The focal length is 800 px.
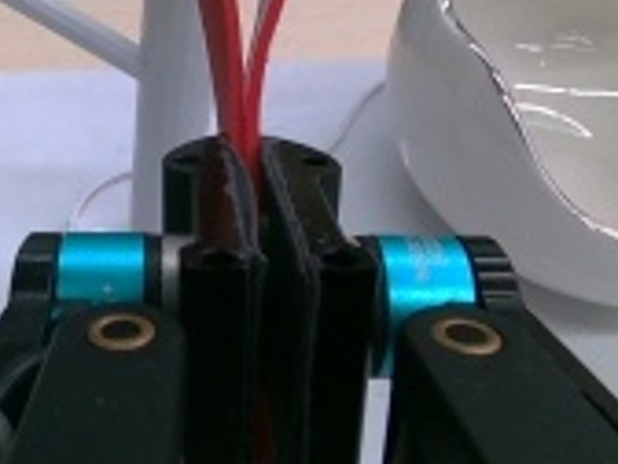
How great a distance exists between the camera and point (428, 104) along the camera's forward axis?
227 mm

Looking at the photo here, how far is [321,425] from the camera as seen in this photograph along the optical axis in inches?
3.32

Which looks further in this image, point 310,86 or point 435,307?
point 310,86

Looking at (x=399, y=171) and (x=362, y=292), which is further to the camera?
(x=399, y=171)

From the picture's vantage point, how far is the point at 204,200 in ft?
0.30

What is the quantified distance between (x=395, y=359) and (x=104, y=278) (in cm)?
3.0

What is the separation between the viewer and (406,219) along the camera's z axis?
274 millimetres

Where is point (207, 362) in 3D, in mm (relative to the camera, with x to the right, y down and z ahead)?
(-10, 13, 82)

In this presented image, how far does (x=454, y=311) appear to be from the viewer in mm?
80

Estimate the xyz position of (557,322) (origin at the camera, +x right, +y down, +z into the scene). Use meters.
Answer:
(0.072, 0.026, 0.258)

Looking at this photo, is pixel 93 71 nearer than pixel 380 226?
No

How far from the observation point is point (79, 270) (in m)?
0.08

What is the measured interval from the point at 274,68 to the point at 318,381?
265 mm

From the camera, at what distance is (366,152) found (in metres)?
0.29

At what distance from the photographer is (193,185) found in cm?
9.8

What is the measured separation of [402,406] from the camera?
7.8cm

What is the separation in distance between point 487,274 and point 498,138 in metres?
0.13

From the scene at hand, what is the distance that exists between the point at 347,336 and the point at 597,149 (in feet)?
0.73

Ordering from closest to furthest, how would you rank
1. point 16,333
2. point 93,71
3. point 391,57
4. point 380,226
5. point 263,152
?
point 16,333
point 263,152
point 391,57
point 380,226
point 93,71

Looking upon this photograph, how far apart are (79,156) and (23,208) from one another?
3.0 cm

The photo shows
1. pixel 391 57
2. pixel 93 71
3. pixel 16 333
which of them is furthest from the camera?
pixel 93 71

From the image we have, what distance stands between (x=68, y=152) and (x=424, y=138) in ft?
0.42

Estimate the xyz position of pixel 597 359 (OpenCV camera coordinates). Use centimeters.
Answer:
(8.2, 3.6, 25.3)
